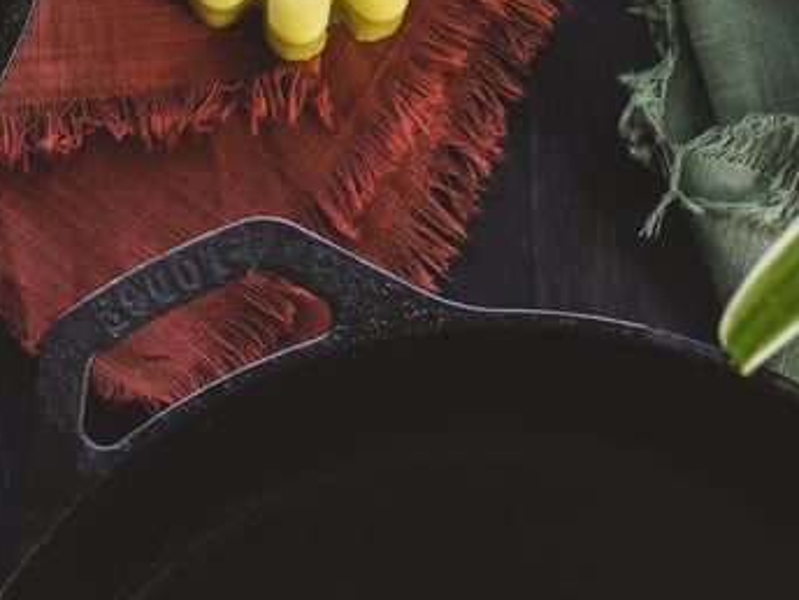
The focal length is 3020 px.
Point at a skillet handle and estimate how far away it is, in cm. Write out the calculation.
Position in the image: (166, 291)
Edge pixels: (36, 417), (356, 254)
Apparent span = √((356 − 36)² + (417 − 254)²) = 359 px
True span ≈ 8.4 cm
Distance = focal length × true span / apparent span = 3020 × 8.4 / 359 = 70.7 cm
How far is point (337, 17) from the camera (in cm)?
75.4
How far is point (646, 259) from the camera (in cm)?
77.8
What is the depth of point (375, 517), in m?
0.774
